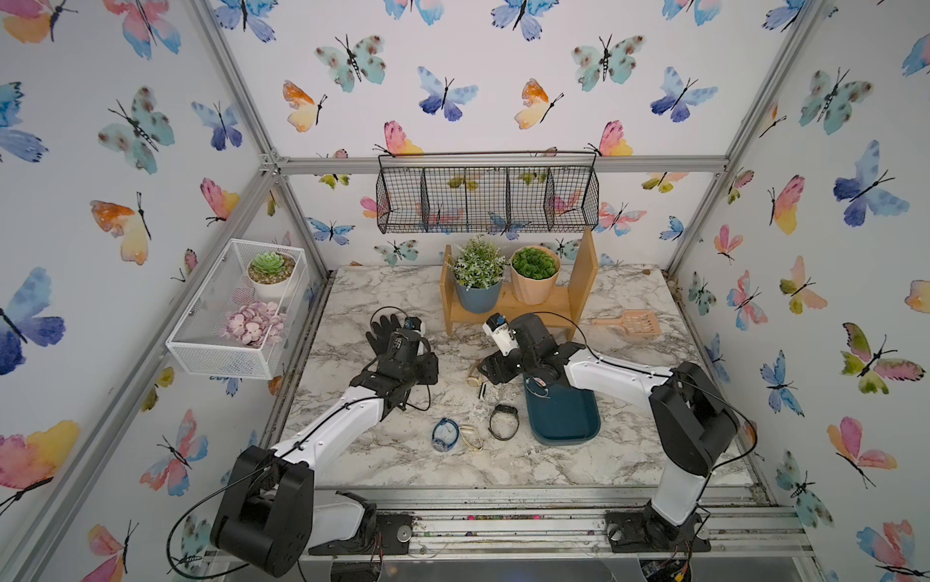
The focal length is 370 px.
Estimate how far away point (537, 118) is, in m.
0.893
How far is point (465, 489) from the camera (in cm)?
82.7
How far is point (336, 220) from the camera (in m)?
1.118
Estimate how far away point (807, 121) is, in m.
0.741
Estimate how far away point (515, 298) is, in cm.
105.2
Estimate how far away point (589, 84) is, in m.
0.834
